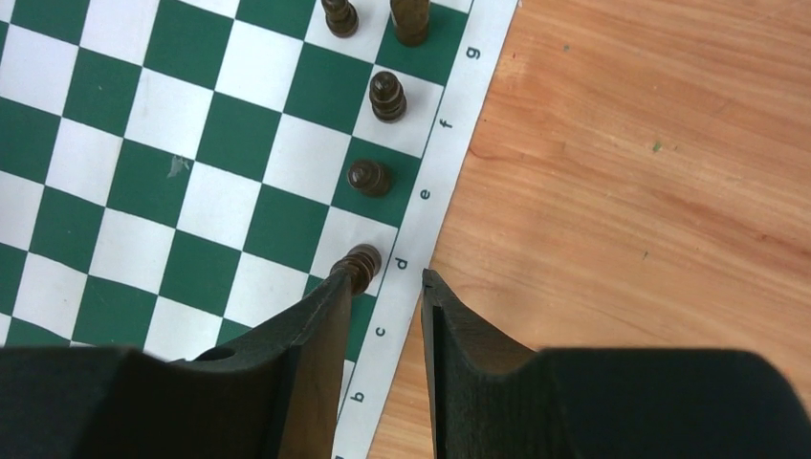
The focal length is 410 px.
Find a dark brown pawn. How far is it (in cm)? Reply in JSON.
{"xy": [386, 95], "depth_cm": 16.9}
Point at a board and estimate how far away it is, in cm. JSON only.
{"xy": [189, 124], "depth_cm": 20.9}
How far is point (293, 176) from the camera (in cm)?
20.9
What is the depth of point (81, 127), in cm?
21.1
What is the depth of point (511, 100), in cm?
20.3
